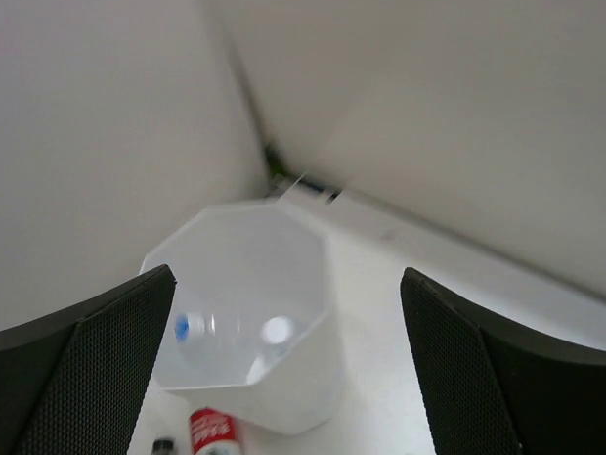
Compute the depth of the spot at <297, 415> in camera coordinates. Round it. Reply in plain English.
0.46 meters or so.
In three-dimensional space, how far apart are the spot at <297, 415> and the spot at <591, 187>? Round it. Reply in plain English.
~0.44 meters
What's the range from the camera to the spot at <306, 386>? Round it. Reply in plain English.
It's about 0.41 meters away.
